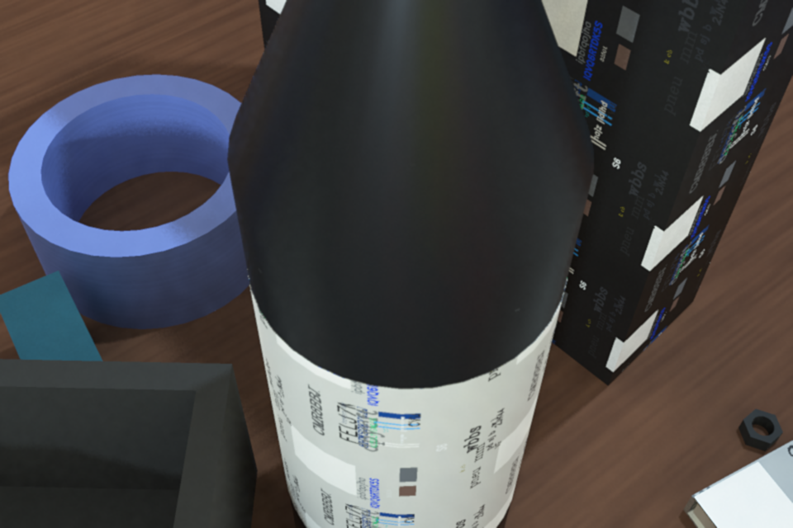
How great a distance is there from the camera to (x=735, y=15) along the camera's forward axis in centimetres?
23.8

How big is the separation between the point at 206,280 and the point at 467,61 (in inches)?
9.63

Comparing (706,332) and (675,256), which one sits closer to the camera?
(675,256)

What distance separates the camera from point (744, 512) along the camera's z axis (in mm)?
334

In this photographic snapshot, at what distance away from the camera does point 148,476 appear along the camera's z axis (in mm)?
339

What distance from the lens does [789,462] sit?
345 millimetres

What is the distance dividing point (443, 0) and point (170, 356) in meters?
0.27

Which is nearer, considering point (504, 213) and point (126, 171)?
point (504, 213)

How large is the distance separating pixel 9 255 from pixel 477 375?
0.28 meters

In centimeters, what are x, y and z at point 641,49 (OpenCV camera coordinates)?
(6.8, -6.0, 26.6)

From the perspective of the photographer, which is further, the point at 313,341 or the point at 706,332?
the point at 706,332

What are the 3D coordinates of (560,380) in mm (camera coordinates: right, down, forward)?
(65, 46, 380)

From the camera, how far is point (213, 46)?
0.50m

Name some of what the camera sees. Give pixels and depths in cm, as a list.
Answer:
- nut (766, 423): 36.6 cm

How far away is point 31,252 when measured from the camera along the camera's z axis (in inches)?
16.42

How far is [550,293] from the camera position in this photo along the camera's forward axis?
20.2 centimetres

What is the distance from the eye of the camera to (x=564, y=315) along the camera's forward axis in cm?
37.2

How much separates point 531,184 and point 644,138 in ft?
0.40
